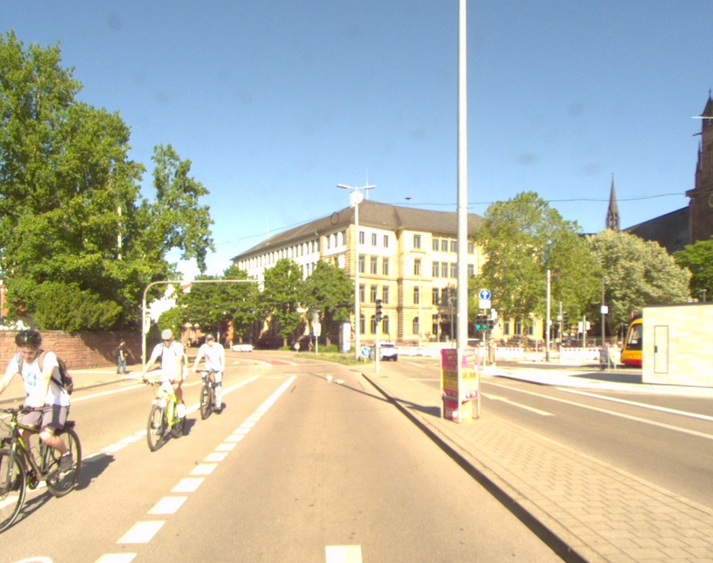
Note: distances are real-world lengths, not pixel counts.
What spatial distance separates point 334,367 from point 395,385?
14.7 m

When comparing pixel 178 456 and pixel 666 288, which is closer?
pixel 178 456

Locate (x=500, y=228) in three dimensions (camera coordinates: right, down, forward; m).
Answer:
(18.17, -6.36, 66.04)

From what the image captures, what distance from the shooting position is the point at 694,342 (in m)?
17.2

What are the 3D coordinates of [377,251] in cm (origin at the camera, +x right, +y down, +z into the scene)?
(292, -425, 7814)

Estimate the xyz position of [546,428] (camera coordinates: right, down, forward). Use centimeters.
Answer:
(358, 282, 937)

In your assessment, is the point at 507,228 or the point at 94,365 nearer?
the point at 94,365

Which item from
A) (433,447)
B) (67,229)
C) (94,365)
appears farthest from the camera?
(67,229)

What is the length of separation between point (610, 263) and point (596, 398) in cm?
6154

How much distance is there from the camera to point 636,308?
64.3 meters

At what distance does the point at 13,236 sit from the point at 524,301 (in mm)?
62115

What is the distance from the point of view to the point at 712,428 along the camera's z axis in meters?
10.0

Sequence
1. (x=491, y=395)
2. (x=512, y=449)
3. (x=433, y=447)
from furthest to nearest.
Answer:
(x=491, y=395) > (x=433, y=447) > (x=512, y=449)

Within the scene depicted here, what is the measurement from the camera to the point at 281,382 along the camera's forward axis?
66.3ft

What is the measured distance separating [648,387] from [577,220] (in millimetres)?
50477

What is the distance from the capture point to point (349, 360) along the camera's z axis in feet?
111

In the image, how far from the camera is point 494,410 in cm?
1164

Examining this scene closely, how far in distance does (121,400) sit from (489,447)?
39.9 feet

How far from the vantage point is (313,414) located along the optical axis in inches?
442

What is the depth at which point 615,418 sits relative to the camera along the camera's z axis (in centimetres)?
1108

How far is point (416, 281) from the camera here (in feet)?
261

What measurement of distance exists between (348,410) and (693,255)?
88.5m

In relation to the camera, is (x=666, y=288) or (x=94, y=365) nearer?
(x=94, y=365)
